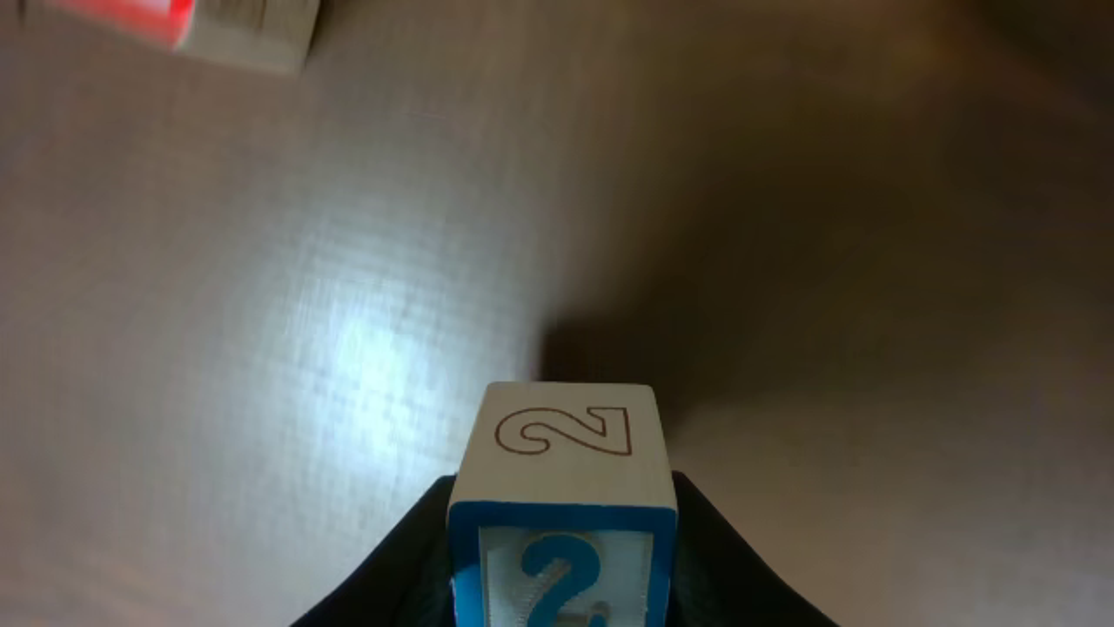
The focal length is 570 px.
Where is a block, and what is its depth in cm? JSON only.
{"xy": [563, 504], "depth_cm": 7.2}
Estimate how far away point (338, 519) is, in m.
0.130
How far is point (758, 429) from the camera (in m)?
0.113
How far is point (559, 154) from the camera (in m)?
0.102
